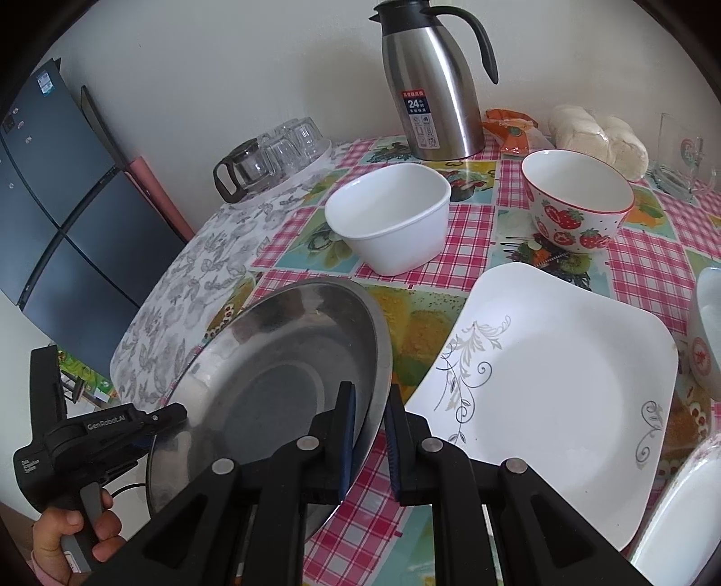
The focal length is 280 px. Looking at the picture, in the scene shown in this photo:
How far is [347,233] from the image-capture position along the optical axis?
0.686 feet

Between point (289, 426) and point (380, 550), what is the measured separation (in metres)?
0.100

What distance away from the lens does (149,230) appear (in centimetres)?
100.9

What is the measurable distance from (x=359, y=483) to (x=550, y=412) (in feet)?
0.430

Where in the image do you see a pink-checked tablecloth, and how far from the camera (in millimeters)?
(469, 235), 251 millimeters

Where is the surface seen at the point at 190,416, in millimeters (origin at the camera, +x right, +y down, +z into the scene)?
(-153, 87, 196)

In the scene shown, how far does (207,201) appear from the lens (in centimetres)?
100.3

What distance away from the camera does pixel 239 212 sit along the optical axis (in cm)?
50.8

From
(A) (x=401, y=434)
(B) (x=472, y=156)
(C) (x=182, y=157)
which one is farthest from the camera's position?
(C) (x=182, y=157)

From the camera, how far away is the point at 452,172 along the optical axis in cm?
32.5

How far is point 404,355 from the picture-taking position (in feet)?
0.670

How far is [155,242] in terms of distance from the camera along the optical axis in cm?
104.9

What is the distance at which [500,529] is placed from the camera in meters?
0.051

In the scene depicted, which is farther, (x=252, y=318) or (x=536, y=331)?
(x=252, y=318)

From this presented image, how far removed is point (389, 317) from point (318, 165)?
1.360 ft

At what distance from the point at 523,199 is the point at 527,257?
0.092m

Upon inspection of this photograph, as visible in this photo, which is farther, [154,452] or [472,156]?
[472,156]

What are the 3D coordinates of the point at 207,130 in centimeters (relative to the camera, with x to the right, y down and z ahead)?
(-52.8, -62.5, 65.3)
